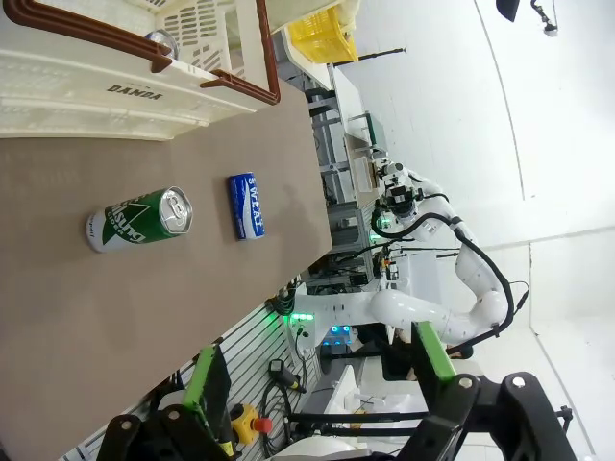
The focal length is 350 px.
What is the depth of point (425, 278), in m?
2.899
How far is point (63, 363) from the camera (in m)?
0.302
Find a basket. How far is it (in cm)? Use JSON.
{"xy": [317, 36], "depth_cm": 117.2}
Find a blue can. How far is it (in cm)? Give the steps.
Position in the image: (242, 184)
Endpoints: (240, 173), (252, 240)
Size in pixels = sqrt((252 - 240)^2 + (240 - 173)^2) = 68 px
Actual size: about 13.1 cm
Depth = focal length * actual size / size in pixels = 350 * 13.1 / 68 = 67.4 cm
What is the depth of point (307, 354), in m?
1.224
